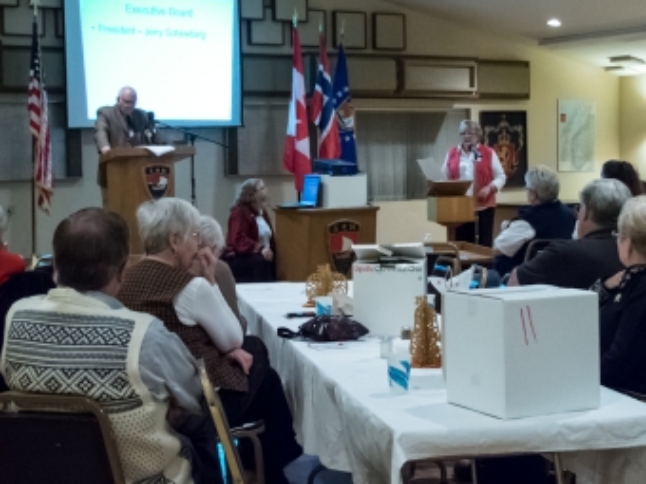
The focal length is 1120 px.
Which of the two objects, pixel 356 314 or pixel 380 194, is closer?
pixel 356 314

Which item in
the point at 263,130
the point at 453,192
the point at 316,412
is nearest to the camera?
the point at 316,412

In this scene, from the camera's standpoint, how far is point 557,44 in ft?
45.7

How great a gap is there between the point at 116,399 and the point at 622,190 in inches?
102

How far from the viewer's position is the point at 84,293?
3.01 m

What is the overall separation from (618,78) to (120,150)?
859 centimetres

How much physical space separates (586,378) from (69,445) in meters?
1.32

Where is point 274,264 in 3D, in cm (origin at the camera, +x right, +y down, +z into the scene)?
(-40, 19, 941)

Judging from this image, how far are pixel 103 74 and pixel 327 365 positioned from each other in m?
8.31

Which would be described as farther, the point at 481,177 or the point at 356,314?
the point at 481,177

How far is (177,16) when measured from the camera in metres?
11.7

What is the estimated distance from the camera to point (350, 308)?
170 inches

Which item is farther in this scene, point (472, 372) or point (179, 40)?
point (179, 40)

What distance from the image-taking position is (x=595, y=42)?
13.4 metres

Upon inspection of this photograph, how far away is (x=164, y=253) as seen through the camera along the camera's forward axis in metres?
3.72

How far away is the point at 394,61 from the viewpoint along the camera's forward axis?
43.9 feet

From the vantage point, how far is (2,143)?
37.1 feet

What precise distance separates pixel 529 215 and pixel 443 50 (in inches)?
312

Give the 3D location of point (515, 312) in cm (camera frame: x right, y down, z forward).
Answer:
(48, 17, 275)

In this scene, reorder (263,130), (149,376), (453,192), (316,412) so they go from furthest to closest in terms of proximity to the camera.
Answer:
(263,130) > (453,192) > (316,412) > (149,376)

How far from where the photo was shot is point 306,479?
476cm

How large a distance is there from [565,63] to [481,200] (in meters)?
4.37

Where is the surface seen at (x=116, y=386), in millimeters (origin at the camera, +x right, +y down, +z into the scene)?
(-509, 357, 2793)
